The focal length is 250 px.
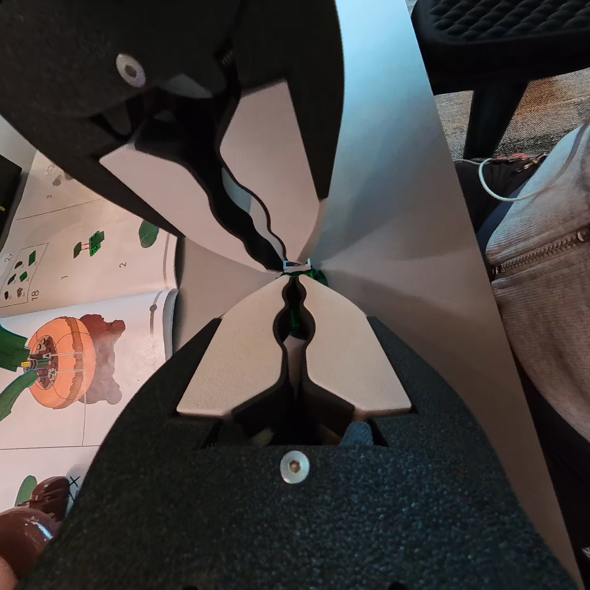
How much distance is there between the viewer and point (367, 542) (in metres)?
0.04

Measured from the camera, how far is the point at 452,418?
0.06 m

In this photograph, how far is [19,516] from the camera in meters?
0.12

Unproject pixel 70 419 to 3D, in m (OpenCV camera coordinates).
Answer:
(-0.139, 0.077, 0.153)

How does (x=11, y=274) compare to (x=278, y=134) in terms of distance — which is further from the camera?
(x=11, y=274)

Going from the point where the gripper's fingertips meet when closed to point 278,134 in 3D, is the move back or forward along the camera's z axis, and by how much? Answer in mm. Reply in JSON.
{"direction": "back", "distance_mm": 71}

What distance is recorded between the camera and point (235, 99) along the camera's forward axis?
6.7 cm

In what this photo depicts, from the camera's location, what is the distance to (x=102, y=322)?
160 mm

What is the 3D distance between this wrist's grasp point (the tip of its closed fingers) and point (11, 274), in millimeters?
240

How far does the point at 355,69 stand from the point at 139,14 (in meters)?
0.21

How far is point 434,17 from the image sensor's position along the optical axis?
24.5cm

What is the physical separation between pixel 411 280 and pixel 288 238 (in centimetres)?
7.6

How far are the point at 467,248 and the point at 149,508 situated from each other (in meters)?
0.17

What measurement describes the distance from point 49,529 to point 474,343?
223mm

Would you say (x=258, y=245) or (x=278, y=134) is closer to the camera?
(x=278, y=134)

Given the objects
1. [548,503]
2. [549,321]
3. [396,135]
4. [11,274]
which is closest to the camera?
[548,503]

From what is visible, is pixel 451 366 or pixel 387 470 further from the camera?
pixel 451 366

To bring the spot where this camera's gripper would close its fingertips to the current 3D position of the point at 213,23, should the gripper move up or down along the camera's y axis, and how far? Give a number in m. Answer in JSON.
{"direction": "up", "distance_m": 0.047}

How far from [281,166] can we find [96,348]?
0.16 m

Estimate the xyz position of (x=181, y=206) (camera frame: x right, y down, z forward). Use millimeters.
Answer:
(-44, -34, 95)

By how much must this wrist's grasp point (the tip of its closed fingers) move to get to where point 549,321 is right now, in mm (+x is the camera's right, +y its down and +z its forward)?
(154, 25, 5)

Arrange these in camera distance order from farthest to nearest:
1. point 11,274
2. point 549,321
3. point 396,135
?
point 11,274 > point 396,135 > point 549,321

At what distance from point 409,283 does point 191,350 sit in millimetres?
117

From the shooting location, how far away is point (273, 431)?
0.13 meters

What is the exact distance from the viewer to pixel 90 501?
49mm

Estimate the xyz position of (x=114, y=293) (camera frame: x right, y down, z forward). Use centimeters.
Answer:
(-12.9, -0.1, 17.7)

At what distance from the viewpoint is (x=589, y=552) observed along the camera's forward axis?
0.815 feet
